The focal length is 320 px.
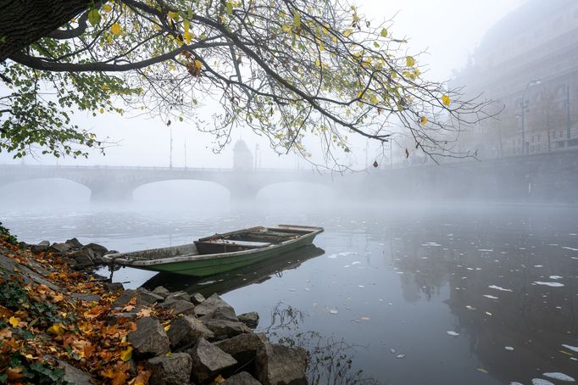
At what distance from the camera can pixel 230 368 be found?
3.37 m

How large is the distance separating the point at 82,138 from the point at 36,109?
3.45 feet

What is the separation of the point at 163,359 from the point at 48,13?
3.31m

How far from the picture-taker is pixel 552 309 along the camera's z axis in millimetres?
5984

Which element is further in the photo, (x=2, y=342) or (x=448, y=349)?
(x=448, y=349)

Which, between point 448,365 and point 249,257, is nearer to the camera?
point 448,365

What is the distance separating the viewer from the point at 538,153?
1204 inches

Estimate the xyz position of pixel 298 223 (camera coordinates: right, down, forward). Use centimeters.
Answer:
(72, 227, 2353)

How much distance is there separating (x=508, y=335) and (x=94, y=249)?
10.9m

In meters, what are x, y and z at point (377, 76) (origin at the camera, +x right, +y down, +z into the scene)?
(1.07, -1.40, 3.88)

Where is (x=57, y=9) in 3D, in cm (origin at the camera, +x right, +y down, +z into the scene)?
(-206, -162, 284)

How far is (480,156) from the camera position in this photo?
45312 mm

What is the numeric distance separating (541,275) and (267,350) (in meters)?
8.33

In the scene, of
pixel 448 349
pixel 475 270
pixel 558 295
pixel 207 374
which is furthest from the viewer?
pixel 475 270

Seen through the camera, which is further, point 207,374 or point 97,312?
point 97,312

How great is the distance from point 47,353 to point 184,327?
135 cm

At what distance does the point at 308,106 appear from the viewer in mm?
5984

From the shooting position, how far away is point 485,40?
74.9 metres

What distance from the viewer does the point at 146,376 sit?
116 inches

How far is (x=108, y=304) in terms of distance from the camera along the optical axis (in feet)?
16.4

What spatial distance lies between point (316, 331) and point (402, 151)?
55.4 m

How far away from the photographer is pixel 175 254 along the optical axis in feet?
28.1

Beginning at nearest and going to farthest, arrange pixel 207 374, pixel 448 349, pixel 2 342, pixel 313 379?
pixel 2 342
pixel 207 374
pixel 313 379
pixel 448 349
